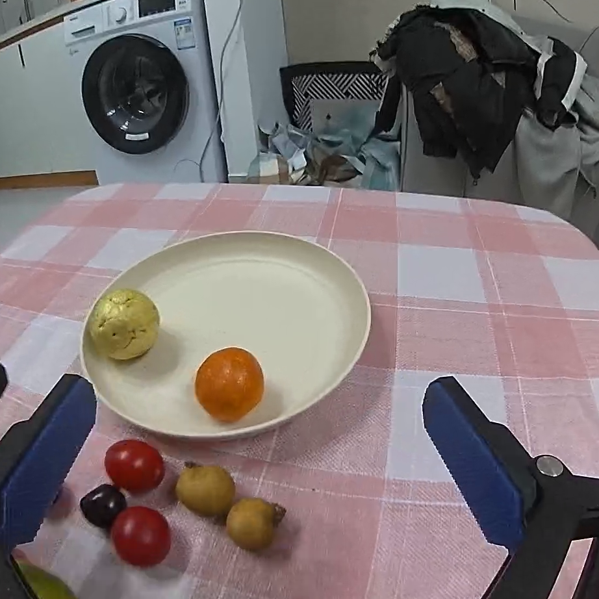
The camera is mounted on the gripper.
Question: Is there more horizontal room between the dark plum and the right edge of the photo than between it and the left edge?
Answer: yes

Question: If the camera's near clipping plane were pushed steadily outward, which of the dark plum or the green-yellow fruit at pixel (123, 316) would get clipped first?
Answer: the dark plum

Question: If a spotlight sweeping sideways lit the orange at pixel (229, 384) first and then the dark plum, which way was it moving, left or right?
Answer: left

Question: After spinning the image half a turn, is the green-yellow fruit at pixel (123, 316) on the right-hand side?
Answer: yes

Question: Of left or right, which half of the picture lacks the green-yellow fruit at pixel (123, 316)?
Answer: right

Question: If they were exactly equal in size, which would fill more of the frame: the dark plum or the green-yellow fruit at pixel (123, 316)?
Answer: the dark plum

